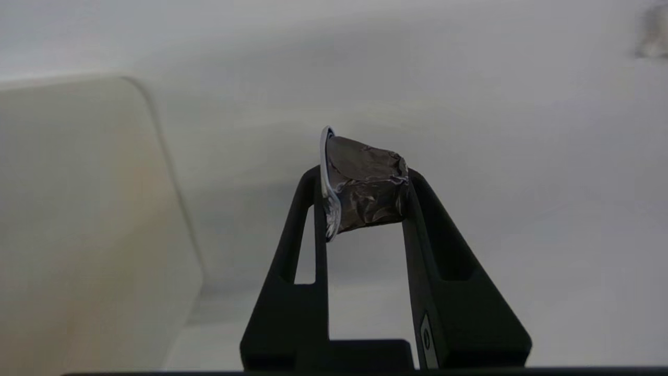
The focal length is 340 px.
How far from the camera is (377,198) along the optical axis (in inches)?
4.03

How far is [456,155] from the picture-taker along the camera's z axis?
6.04 inches

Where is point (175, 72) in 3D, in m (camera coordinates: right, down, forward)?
(-0.068, -0.049, 0.138)

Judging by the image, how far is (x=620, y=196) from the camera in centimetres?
16.2

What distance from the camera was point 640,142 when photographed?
0.152m

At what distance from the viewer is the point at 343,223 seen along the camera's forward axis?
4.01 inches

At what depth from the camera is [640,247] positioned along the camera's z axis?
0.174m

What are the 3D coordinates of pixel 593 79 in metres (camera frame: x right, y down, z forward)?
(0.107, -0.048, 0.141)

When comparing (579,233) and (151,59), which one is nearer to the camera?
(151,59)

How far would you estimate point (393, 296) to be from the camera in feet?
0.602

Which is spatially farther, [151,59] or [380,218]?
[151,59]

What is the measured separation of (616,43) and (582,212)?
0.253 ft

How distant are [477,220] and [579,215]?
0.051 meters

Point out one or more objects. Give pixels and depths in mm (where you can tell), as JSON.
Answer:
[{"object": "capsule", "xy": [365, 190], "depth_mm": 101}, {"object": "bin wall", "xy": [88, 219]}]

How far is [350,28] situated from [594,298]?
19.3 cm

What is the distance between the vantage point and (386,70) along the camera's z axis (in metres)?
0.138

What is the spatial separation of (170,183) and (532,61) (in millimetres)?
167
